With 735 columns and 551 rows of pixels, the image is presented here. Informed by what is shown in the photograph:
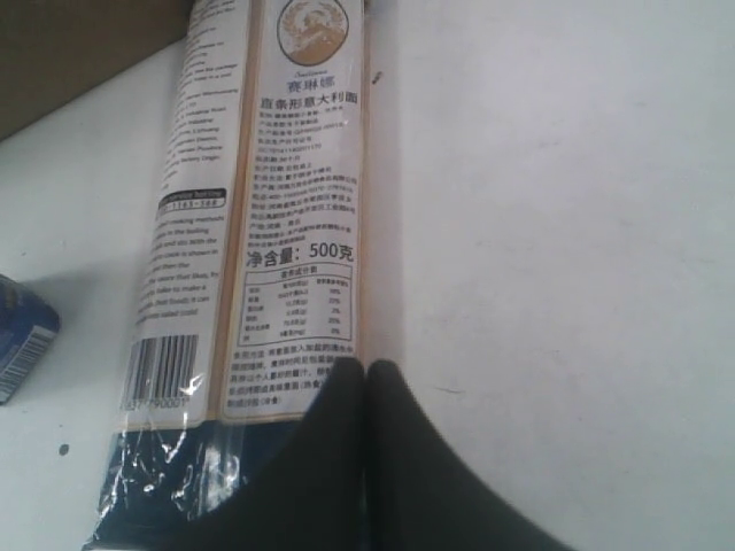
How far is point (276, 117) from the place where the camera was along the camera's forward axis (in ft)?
0.750

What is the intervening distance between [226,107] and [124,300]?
91mm

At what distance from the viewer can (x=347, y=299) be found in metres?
0.188

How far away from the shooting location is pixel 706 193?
18.8 centimetres

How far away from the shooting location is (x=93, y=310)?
0.240 m

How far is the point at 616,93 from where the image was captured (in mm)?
214

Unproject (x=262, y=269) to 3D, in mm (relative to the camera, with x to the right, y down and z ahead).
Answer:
(-36, 6, 198)

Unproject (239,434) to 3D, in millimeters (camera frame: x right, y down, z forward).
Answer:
(-38, 55, 171)

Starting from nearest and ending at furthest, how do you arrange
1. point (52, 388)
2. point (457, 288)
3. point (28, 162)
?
point (457, 288) → point (52, 388) → point (28, 162)

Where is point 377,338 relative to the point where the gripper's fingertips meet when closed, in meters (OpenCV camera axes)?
(0.004, -0.001, 0.079)

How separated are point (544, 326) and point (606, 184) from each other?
5.7 cm

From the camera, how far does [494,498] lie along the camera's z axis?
72mm

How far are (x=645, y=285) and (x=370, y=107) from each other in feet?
0.430

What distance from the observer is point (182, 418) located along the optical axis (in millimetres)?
178

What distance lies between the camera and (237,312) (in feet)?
0.625

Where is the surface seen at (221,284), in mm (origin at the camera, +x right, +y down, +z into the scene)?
(-50, 12, 196)

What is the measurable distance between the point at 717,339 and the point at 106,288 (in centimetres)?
22.8

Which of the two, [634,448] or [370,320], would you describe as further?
[370,320]

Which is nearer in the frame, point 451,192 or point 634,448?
point 634,448

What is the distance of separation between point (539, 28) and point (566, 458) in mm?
171

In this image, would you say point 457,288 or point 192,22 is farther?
point 192,22

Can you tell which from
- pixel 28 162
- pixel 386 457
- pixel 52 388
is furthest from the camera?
pixel 28 162

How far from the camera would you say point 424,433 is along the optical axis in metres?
0.088

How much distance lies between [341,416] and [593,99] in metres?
0.176

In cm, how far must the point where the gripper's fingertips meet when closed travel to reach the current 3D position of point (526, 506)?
7.5

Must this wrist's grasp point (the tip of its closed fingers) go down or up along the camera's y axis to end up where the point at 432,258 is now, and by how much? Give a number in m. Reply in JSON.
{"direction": "up", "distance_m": 0.029}

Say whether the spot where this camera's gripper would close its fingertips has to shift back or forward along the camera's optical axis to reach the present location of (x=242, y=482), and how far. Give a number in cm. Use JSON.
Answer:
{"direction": "forward", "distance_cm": 4.6}
